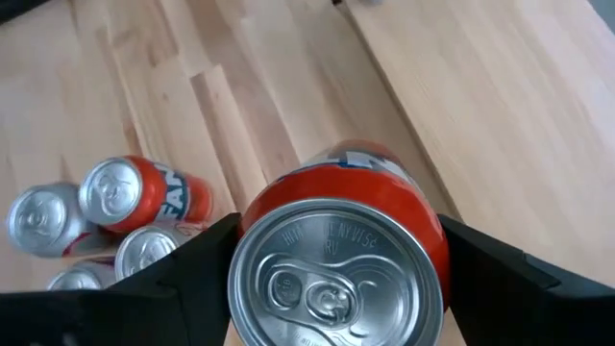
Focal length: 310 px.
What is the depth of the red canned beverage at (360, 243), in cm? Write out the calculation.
Physical size ≈ 5.3 cm
Opposite edges: (239, 243), (446, 243)
Apparent size = 446 - 239 = 207 px
Distance = focal length * physical size / apparent size = 310 * 5.3 / 207 = 7.9 cm
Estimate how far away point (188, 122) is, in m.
0.383
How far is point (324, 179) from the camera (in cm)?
7.9
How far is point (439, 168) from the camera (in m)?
0.287
